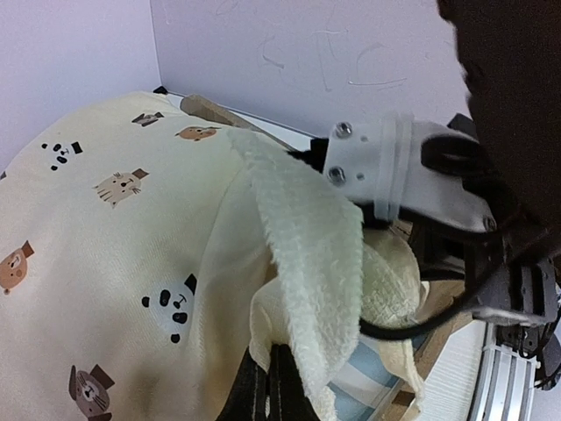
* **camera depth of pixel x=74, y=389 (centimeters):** 9.6
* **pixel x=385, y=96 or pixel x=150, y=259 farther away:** pixel x=385, y=96
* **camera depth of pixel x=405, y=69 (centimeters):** 39.6
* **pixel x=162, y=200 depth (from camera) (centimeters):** 15.4
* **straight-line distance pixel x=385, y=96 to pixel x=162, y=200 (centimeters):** 41.4
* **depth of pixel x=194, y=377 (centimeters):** 10.9
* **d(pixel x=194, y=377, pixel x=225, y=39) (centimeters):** 55.7
